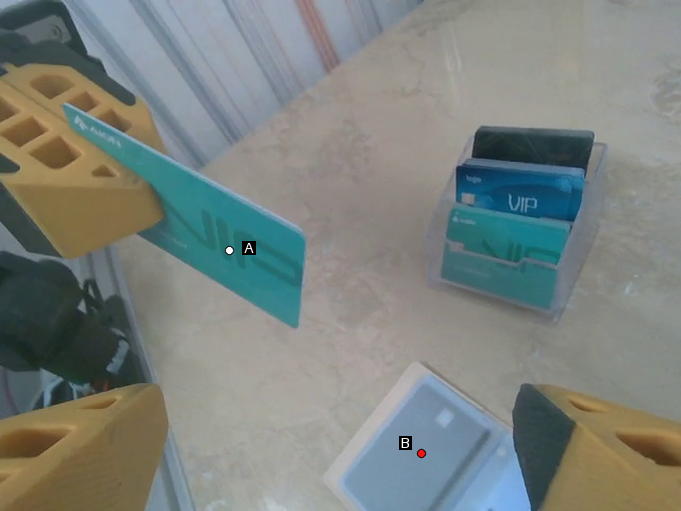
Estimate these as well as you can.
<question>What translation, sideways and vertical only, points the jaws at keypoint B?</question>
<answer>5.1 centimetres to the right, 16.4 centimetres down</answer>
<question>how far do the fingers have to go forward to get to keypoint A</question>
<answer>Approx. 4.7 centimetres</answer>
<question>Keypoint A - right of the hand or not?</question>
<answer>No</answer>
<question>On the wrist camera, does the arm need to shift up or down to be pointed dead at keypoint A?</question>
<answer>Up</answer>
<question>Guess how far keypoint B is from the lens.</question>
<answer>Approx. 26.9 centimetres</answer>
